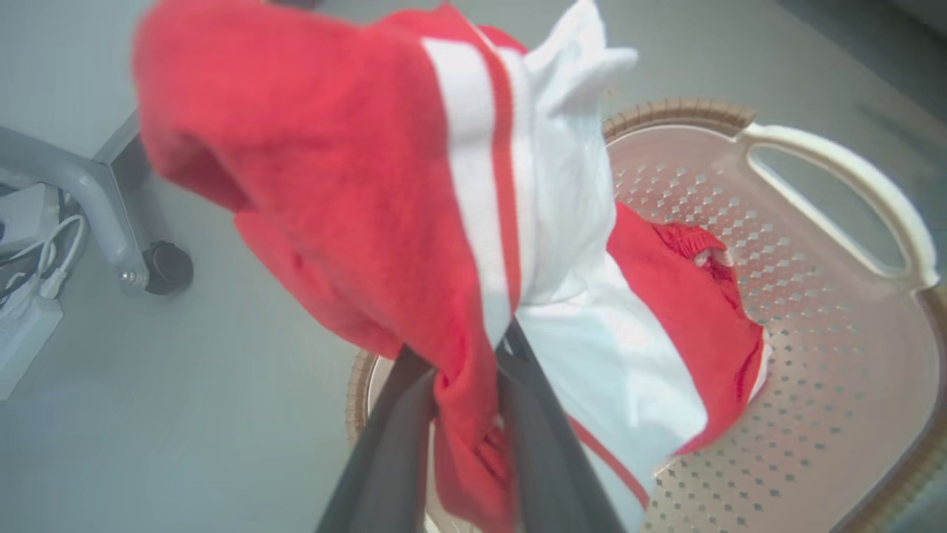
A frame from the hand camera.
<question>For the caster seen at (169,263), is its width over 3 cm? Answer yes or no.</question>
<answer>Yes.</answer>
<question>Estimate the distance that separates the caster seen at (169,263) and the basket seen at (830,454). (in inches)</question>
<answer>26.2 in.</answer>
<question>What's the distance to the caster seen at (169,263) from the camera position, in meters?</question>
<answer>0.469 m.</answer>
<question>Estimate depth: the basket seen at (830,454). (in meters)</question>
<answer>0.169 m.</answer>
